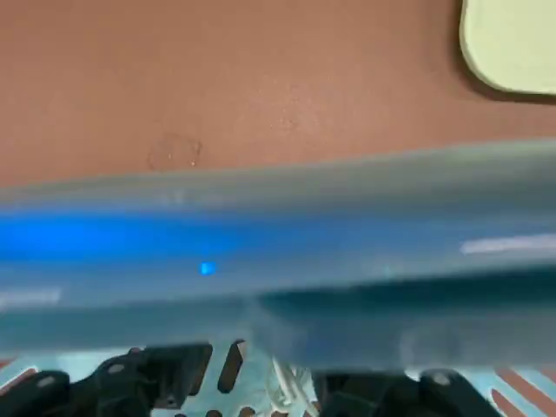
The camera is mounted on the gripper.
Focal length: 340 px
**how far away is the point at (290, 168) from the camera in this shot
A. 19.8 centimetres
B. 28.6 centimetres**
A

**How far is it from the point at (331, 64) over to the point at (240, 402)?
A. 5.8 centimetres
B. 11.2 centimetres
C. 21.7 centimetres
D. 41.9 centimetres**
C

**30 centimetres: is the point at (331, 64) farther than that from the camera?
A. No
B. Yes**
A

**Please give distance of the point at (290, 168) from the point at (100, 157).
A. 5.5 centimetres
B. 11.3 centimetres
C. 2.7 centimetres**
B

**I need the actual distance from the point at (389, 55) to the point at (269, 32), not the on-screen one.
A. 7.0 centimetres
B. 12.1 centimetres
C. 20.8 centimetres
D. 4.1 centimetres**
A

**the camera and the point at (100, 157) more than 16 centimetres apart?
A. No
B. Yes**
B

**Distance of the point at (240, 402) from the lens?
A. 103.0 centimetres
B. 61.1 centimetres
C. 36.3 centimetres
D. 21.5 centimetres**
D

